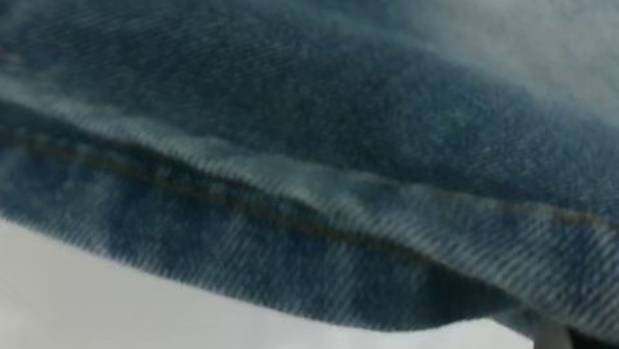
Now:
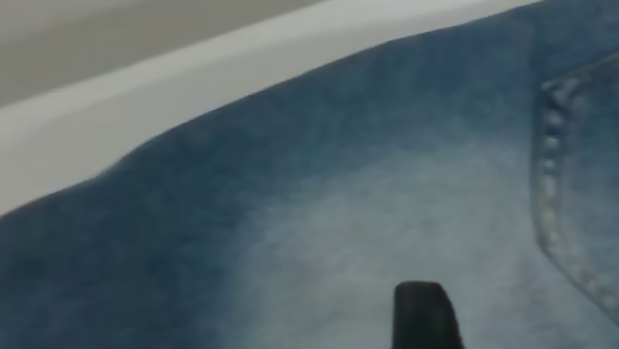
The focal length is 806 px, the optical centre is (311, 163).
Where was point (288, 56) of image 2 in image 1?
out of view
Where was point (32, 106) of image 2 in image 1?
out of view
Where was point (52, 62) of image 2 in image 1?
out of view
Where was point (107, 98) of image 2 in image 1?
out of view
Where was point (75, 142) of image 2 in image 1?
out of view
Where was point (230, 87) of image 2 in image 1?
out of view
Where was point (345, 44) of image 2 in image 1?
out of view
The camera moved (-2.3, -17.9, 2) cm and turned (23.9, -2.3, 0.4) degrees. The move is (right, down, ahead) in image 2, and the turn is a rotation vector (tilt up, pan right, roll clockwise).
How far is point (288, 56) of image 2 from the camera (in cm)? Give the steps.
Match in image 1: out of view, so can't triangulate
Depth ≈ 30.4 cm
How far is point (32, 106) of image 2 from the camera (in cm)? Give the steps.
Match in image 1: out of view, so can't triangulate
Depth ≈ 28.0 cm
